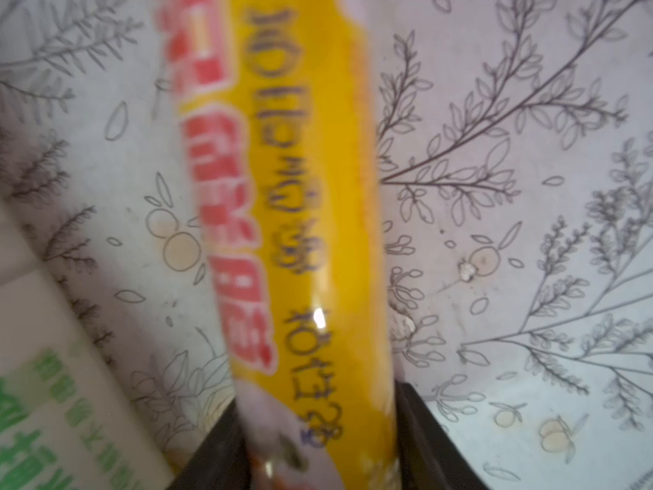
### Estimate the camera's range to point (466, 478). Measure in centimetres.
6.0 cm

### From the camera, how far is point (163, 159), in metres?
0.079 m

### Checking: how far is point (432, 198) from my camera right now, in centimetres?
8.1 cm

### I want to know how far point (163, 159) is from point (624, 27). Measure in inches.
4.8 in

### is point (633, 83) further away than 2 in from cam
yes

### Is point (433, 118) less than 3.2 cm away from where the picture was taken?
no

